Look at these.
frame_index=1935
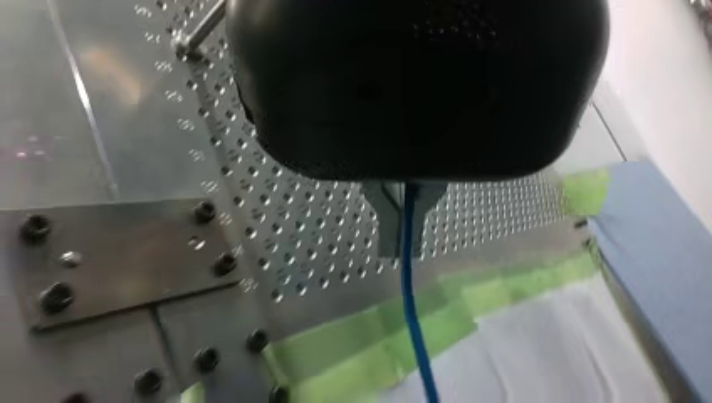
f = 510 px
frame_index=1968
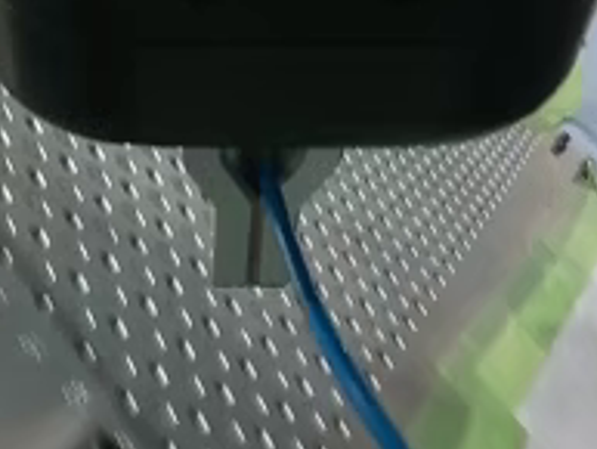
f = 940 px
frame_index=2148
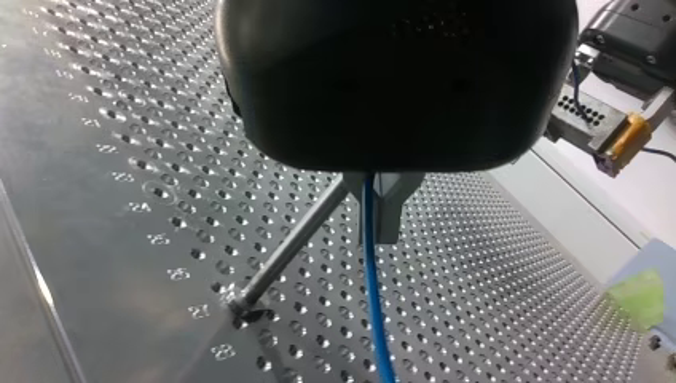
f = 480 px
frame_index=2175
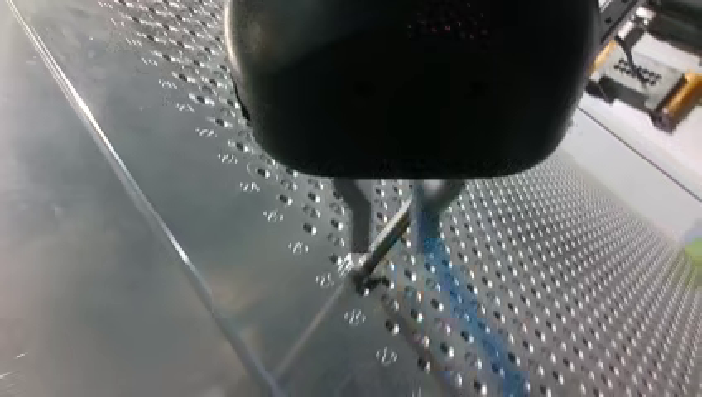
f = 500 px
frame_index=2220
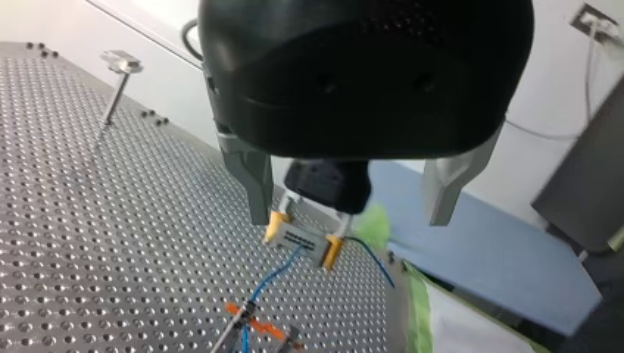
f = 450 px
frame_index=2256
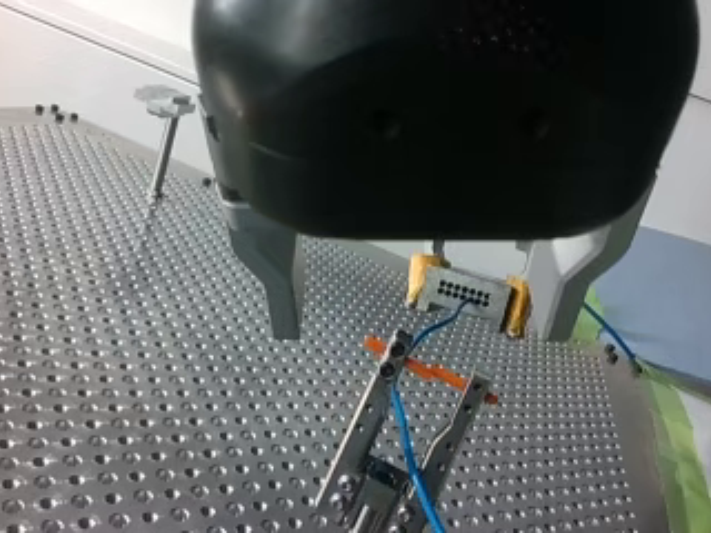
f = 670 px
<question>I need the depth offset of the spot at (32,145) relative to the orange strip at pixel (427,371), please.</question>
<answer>563 mm</answer>
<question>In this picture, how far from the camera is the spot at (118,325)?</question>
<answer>464 mm</answer>
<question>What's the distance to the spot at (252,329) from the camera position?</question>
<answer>527 mm</answer>
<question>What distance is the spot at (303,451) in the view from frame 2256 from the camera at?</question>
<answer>405 mm</answer>
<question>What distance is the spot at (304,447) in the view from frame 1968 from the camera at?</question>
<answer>337 mm</answer>
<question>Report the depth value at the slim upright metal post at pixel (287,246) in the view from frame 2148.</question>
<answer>203 mm</answer>
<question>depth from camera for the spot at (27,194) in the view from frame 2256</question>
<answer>619 mm</answer>
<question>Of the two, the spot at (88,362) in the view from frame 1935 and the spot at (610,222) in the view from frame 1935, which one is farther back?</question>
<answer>the spot at (610,222) in the view from frame 1935</answer>
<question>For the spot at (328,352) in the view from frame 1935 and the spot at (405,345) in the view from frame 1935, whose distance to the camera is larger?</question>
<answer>the spot at (405,345) in the view from frame 1935</answer>
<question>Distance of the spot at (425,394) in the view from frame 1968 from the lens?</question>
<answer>418 mm</answer>
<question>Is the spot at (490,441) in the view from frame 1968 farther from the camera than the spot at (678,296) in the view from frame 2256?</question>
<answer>no</answer>
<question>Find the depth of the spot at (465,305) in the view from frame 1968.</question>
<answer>503 mm</answer>
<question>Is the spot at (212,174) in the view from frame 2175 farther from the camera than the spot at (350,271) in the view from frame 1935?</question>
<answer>no</answer>
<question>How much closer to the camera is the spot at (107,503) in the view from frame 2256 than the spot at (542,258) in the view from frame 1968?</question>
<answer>303 mm</answer>
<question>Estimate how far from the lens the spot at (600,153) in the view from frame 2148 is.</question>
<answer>284 mm</answer>
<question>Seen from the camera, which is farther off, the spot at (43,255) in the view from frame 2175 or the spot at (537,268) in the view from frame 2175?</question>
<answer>the spot at (537,268) in the view from frame 2175</answer>
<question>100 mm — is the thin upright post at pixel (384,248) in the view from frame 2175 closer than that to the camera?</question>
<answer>no</answer>
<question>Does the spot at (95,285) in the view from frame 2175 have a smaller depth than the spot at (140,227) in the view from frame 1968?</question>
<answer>yes</answer>
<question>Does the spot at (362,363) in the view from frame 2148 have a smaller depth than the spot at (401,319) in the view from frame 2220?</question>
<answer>yes</answer>
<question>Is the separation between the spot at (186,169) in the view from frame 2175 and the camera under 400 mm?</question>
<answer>yes</answer>
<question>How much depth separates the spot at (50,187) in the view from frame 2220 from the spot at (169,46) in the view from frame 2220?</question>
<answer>795 mm</answer>
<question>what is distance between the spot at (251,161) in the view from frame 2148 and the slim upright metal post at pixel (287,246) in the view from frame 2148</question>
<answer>134 mm</answer>
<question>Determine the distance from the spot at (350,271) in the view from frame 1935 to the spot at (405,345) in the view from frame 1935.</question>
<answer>64 mm</answer>
